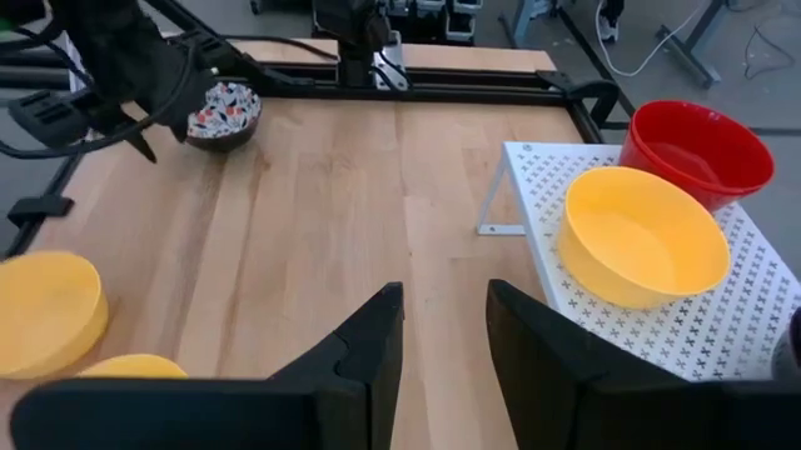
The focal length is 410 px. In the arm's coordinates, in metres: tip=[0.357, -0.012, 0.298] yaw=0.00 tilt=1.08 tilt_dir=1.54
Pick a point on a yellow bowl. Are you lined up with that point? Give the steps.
Yellow bowl: at (643, 248)
Going straight down, the gripper lands: below the image
Offset right in the image: about 0.199 m
Offset up in the image: about 0.152 m
Image right, in the arm's axes = (cos(yaw), sin(yaw)) = (cos(0.00), sin(0.00)) = (1.000, 0.000)
Image up, in the arm's axes = (-sin(yaw), cos(yaw)) = (0.000, 1.000)
Move = offset right * image right + offset up * image up = 0.199 * (1.000, 0.000) + 0.152 * (0.000, 1.000) = (0.199, 0.152) m
Target = tip + move = (0.357, -0.012) + (0.199, 0.152) = (0.556, 0.140) m
Distance to move = sqrt(0.199^2 + 0.152^2) = 0.250 m
Lined up (within 0.02 m)? 0.250 >= 0.02, so no
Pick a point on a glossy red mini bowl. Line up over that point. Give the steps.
Glossy red mini bowl: at (688, 144)
Going straight down, the gripper lands: below the image
Offset right in the image: about 0.284 m
Offset up in the image: about 0.273 m
Image right, in the arm's axes = (cos(yaw), sin(yaw)) = (cos(0.00), sin(0.00)) = (1.000, 0.000)
Image up, in the arm's axes = (-sin(yaw), cos(yaw)) = (0.000, 1.000)
Move = offset right * image right + offset up * image up = 0.284 * (1.000, 0.000) + 0.273 * (0.000, 1.000) = (0.284, 0.273) m
Target = tip + move = (0.357, -0.012) + (0.284, 0.273) = (0.641, 0.261) m
Distance to move = sqrt(0.284^2 + 0.273^2) = 0.394 m
Lined up already (within 0.02 m)? 0.394 >= 0.02, so no
